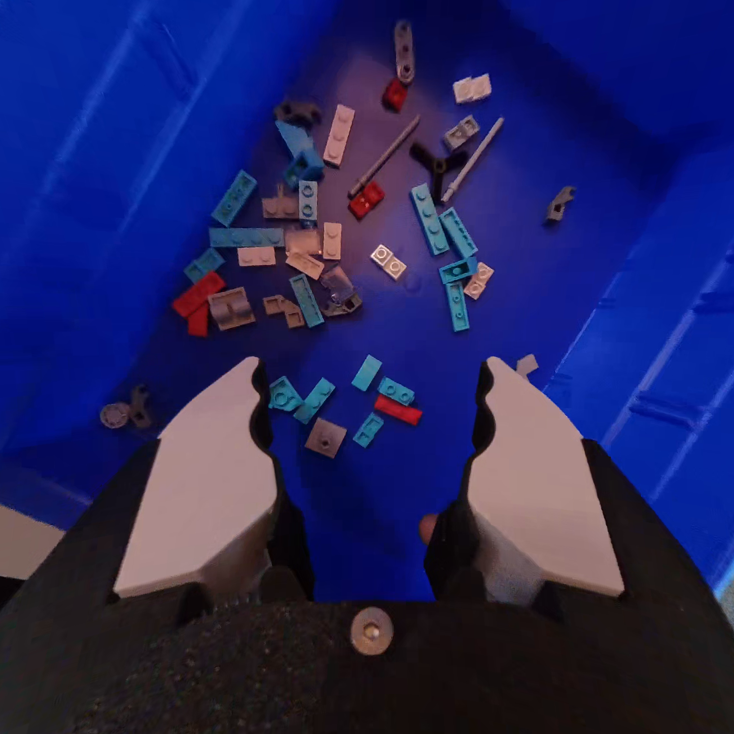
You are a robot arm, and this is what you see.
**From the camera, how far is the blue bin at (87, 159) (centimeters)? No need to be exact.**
10

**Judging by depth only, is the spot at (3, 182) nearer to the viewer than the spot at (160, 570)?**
No

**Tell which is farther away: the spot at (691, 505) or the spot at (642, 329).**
spot at (642, 329)

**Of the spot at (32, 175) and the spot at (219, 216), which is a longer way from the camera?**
spot at (219, 216)

